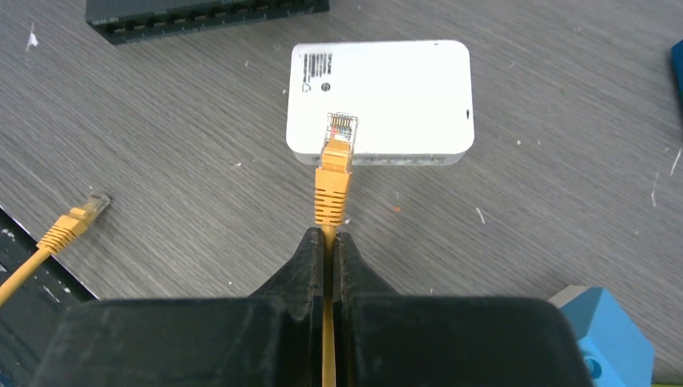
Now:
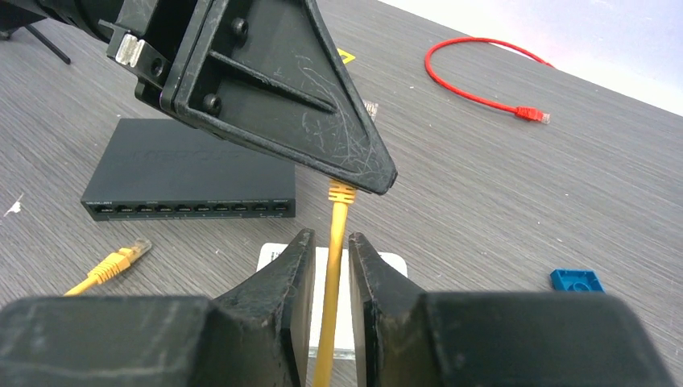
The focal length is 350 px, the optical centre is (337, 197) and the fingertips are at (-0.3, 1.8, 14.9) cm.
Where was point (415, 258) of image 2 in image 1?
[481, 46]
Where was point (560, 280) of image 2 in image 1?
[681, 57]
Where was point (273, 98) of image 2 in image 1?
out of view
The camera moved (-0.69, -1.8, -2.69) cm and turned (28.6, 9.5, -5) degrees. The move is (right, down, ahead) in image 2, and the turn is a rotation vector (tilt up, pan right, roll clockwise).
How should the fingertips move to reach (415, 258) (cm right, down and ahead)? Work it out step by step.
Same point in image 1: (481, 46)
Lens distortion: small, but the parallax is too slight for a reliable depth
Estimated depth: about 27.8 cm
Right of the camera = (x - centre x) * depth / focal length = (415 - 337) * 27.8 / 350 = 6.2 cm
Down from the camera = (y - centre y) * depth / focal length = (258 - 197) * 27.8 / 350 = 4.8 cm
From the fingertips = (right, down, depth) - fingertips = (6.2, 4.8, 27.8) - (-0.3, 1.8, 14.9) = (6.5, 3.0, 12.9) cm
Between the fingers? no
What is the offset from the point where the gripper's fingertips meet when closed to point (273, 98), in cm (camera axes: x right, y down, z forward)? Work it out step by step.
Same point in image 1: out of view, so can't triangulate
Estimated depth: about 13.3 cm
Right of the camera = (x - centre x) * depth / focal length = (273 - 337) * 13.3 / 350 = -2.4 cm
Down from the camera = (y - centre y) * depth / focal length = (98 - 197) * 13.3 / 350 = -3.8 cm
From the fingertips = (right, down, depth) - fingertips = (-2.4, -3.8, 13.3) - (-0.3, 1.8, 14.9) = (-2.1, -5.6, -1.6) cm
Between the fingers? no
